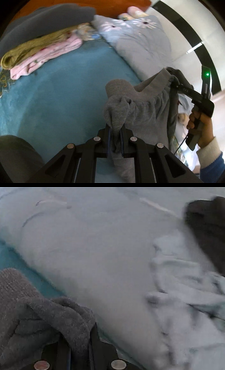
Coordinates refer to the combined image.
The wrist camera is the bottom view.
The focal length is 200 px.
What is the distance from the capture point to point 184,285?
11.66 inches

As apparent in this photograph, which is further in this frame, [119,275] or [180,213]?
[180,213]

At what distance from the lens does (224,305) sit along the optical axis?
0.807 ft

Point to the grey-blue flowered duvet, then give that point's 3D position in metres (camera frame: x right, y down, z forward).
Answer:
[93,212], at (-0.038, -0.143, 0.399)

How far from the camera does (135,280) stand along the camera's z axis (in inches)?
12.04

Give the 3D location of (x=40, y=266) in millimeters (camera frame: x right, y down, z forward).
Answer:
(-112, -19, 288)

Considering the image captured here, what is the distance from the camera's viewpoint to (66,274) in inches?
11.23

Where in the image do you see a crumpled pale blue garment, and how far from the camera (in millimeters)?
[219,300], 251 millimeters

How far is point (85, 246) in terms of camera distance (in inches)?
13.02

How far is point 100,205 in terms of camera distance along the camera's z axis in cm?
42.0

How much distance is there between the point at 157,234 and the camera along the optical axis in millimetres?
395

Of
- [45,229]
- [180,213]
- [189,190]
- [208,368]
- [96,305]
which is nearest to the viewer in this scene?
[208,368]

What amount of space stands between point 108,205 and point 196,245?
0.219 metres

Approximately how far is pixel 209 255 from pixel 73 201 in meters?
0.317

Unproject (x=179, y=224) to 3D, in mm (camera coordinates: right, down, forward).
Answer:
(167, -128, 441)

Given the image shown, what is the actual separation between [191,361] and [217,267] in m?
0.202

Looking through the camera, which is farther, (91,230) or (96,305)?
(91,230)

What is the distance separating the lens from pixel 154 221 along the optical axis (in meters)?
0.426

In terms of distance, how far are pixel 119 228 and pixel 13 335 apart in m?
0.325
